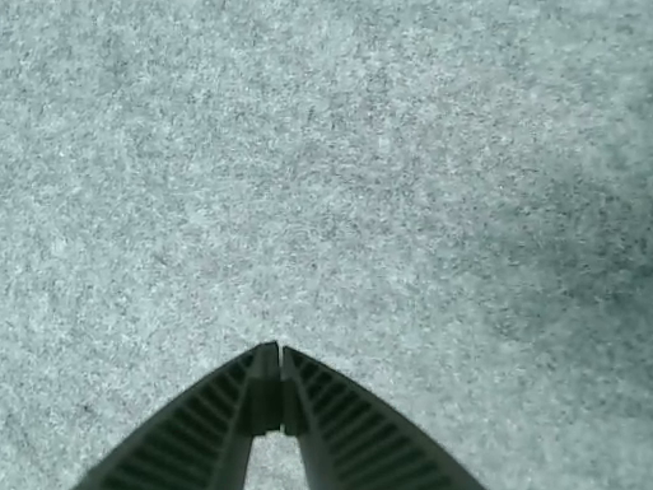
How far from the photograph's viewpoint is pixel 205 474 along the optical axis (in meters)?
0.091

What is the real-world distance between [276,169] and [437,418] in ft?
0.385

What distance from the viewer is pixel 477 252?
0.729 feet

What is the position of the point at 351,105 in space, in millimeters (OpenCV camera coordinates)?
(10, -54, 223)

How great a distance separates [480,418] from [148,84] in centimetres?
18.9

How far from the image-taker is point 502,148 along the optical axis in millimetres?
217

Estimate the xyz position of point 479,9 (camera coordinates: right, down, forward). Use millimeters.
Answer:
(55, -85, 214)

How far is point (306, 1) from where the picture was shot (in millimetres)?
223

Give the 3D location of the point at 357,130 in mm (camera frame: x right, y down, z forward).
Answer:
(12, -44, 224)

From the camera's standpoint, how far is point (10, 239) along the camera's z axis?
0.250 metres

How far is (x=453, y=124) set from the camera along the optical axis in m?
0.219

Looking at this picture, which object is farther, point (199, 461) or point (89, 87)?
point (89, 87)

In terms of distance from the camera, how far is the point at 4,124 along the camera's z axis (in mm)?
249

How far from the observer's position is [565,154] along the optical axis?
0.215m

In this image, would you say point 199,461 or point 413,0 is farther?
point 413,0

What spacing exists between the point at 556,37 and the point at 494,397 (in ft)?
0.442

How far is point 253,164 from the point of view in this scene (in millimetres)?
231

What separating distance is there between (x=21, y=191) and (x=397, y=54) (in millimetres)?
168

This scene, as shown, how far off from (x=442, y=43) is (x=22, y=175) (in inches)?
7.17
